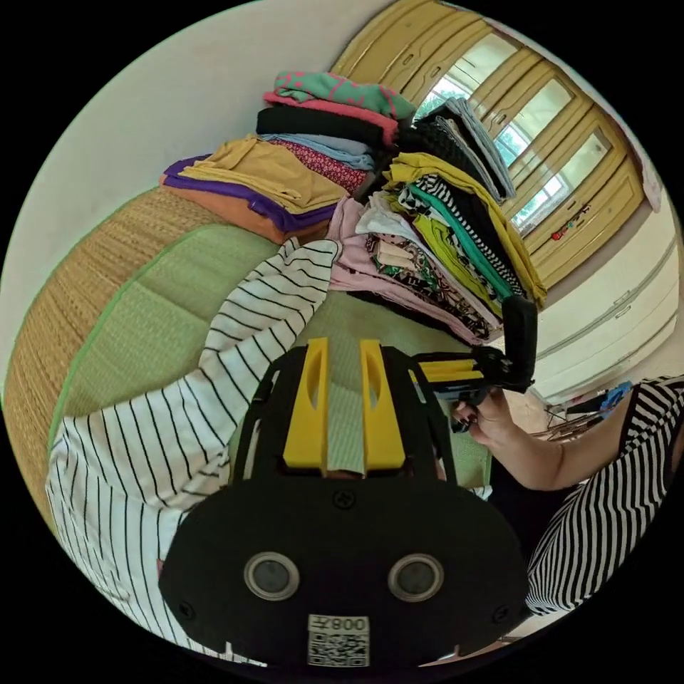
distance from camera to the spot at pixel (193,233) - 316 millimeters
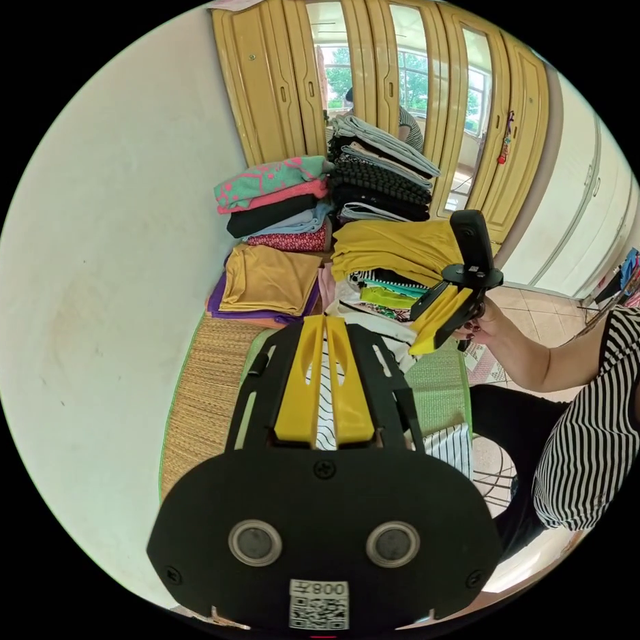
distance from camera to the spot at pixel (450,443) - 486 millimeters
